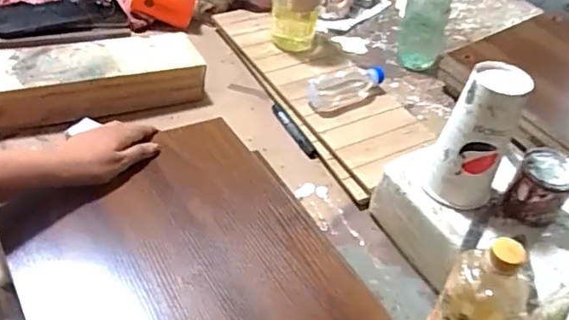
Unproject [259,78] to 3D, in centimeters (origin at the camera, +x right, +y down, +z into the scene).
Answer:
(-4.7, -15.2, 99.4)

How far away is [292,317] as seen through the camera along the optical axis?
55.4 cm

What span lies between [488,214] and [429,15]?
0.475 metres

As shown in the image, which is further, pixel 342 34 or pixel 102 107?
pixel 342 34

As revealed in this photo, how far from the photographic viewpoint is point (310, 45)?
104.6cm

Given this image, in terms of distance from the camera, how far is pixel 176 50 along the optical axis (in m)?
0.901

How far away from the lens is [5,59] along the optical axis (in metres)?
0.817

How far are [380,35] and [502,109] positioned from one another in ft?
2.058

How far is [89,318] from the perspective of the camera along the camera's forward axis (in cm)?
51.8

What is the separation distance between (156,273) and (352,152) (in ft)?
1.296

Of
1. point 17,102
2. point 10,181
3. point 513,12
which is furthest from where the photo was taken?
point 513,12

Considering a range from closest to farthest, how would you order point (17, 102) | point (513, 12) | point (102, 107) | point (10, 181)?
point (10, 181), point (17, 102), point (102, 107), point (513, 12)

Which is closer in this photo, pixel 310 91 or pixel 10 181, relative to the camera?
pixel 10 181

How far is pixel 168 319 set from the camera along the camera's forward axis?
52.4 cm

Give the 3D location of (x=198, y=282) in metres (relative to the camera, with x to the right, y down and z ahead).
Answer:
(-0.091, 0.128, 0.561)

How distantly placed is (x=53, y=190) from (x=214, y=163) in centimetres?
20.3

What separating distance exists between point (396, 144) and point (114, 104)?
45.9 centimetres

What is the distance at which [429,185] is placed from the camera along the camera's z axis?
67.9cm

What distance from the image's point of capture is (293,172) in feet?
2.740

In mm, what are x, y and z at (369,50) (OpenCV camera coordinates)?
(182, -235, 1142)

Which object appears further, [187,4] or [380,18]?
[380,18]

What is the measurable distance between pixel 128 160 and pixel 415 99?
0.587 m

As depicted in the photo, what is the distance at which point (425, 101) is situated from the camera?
1.018m
